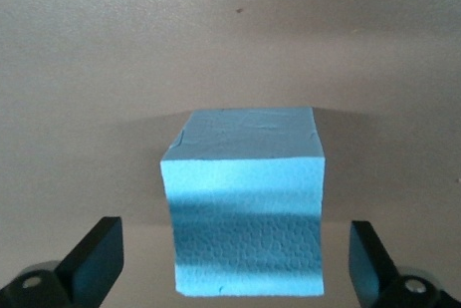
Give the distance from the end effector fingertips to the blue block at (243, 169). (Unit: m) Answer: 0.051
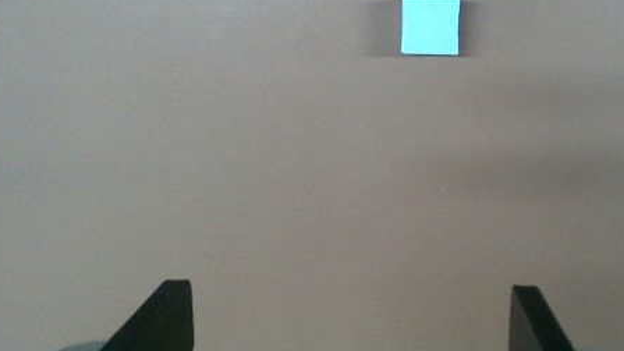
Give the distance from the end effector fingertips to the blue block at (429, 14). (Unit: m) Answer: 0.420
